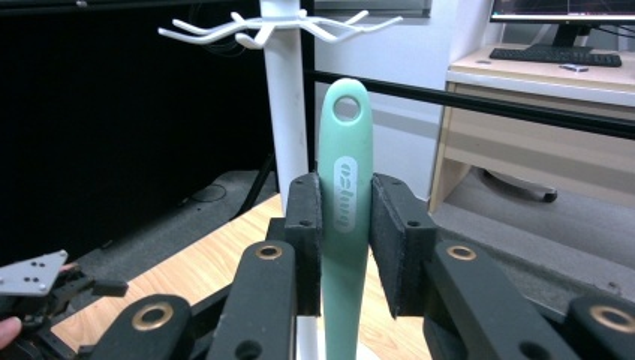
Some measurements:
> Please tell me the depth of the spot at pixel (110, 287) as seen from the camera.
about 43.4 centimetres
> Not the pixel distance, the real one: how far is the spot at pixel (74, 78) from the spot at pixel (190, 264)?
about 95.5 centimetres
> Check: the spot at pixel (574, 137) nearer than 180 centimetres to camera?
yes
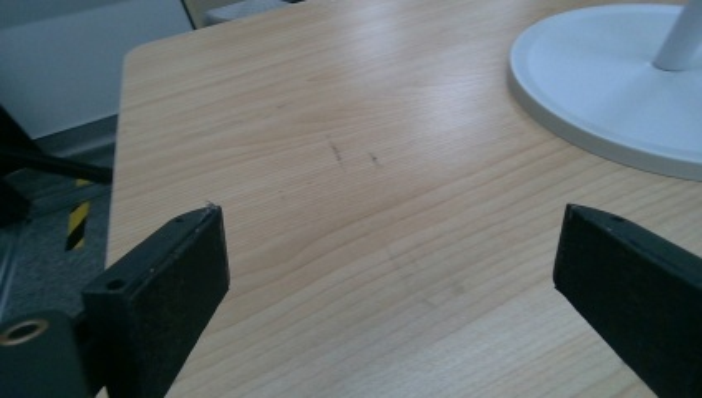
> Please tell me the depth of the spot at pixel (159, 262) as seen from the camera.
about 6.9 centimetres
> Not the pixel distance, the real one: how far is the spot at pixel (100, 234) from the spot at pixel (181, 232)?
about 115.5 centimetres
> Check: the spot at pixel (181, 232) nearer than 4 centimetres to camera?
no
